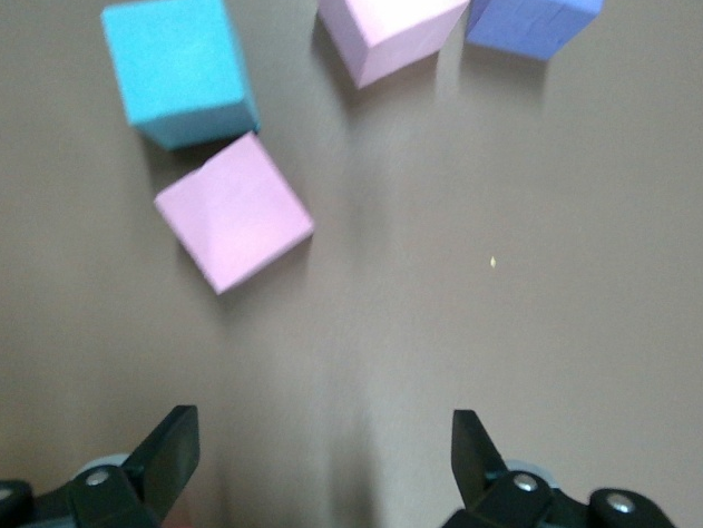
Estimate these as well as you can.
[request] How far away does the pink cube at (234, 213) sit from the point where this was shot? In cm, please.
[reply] 22.5 centimetres.
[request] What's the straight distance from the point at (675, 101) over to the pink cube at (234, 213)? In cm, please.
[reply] 31.5 centimetres.
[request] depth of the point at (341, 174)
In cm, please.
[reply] 28.9 centimetres.
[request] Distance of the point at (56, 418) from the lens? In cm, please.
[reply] 27.9 centimetres.
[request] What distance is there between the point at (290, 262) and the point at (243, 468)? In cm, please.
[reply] 14.3 centimetres.
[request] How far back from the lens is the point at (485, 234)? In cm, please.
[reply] 29.7 centimetres.
